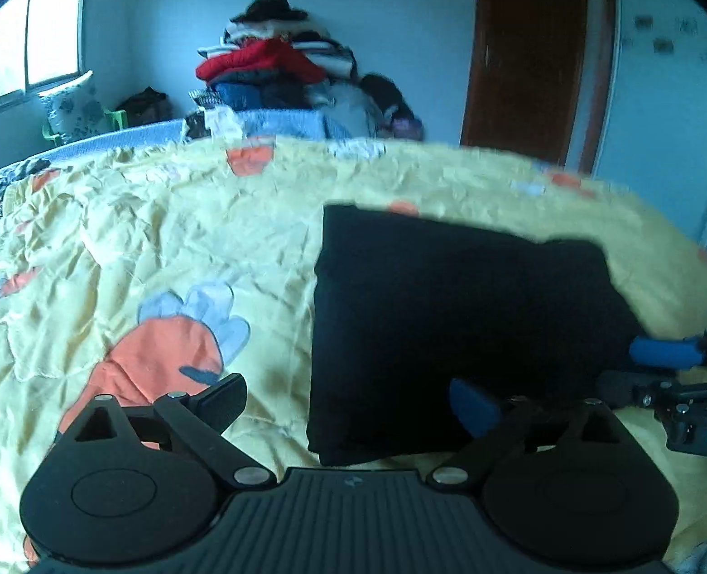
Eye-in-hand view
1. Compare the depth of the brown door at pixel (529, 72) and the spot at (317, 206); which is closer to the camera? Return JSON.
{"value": "spot at (317, 206)"}
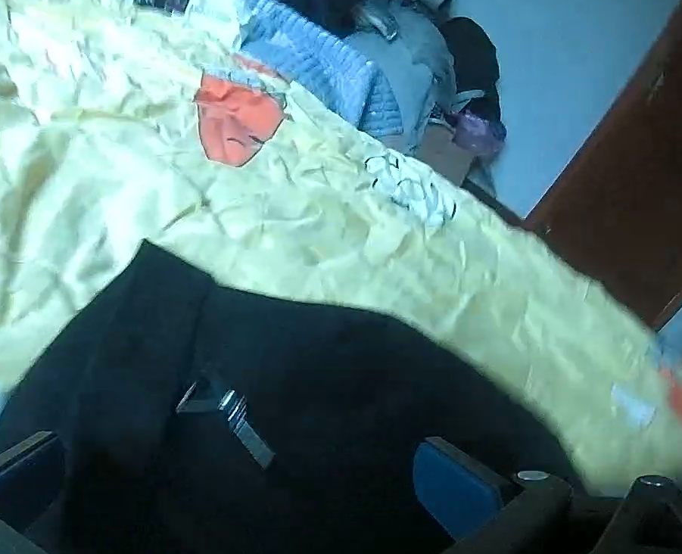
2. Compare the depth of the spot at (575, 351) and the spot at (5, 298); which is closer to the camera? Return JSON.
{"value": "spot at (5, 298)"}
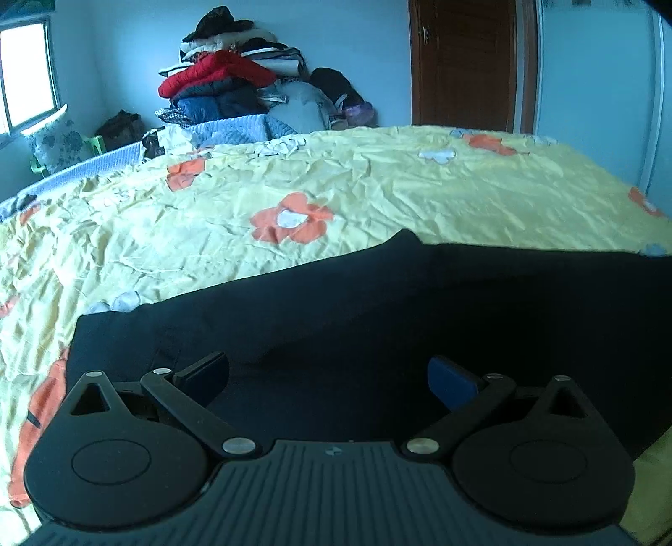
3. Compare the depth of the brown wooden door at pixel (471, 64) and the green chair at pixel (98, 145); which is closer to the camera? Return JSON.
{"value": "green chair"}
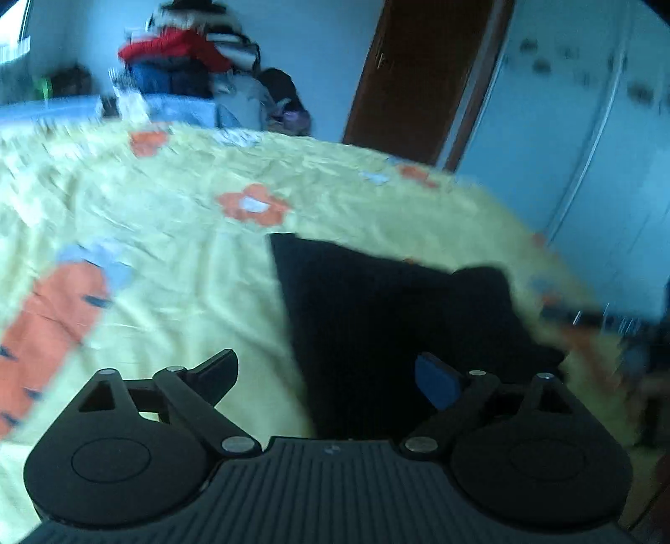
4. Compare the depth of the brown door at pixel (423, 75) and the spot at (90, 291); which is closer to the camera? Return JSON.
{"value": "spot at (90, 291)"}
